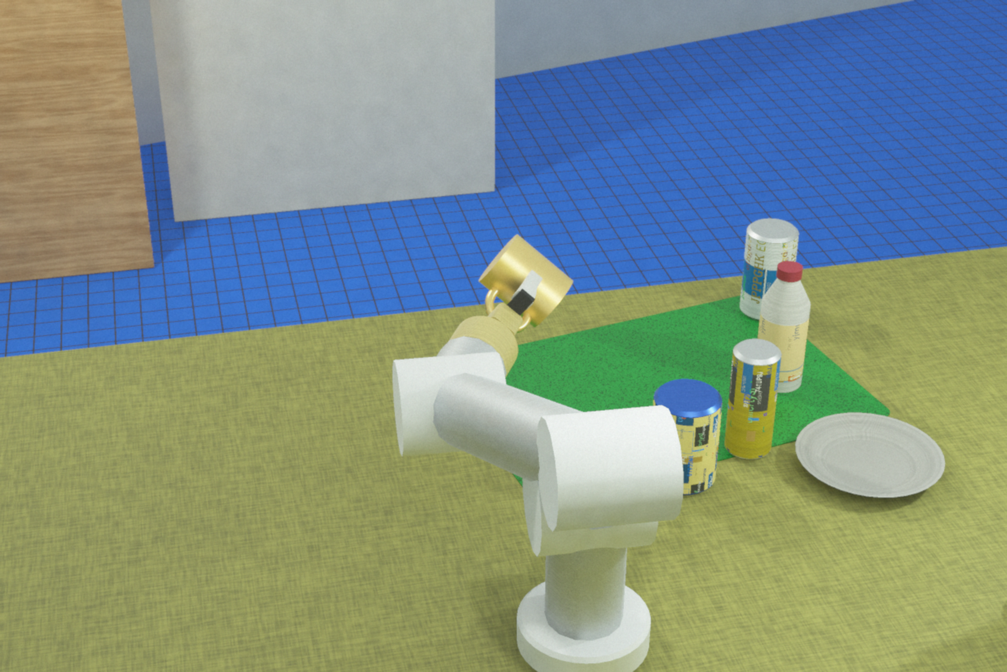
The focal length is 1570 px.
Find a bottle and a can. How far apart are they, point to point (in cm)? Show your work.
Bottle: at (787, 323), depth ≈ 185.8 cm
Can: at (752, 399), depth ≈ 174.0 cm
Difference in the image plane ≈ 10.4 cm
Depth difference = 185.8 - 174.0 = 11.8 cm
Total distance = sqrt(difference in the image plane^2 + depth difference^2) = sqrt(10.4^2 + 11.8^2) = 15.7 cm
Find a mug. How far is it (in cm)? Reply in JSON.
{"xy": [515, 273], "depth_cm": 176.4}
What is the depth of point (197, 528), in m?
1.677
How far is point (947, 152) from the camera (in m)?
4.039
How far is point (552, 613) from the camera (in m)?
1.482
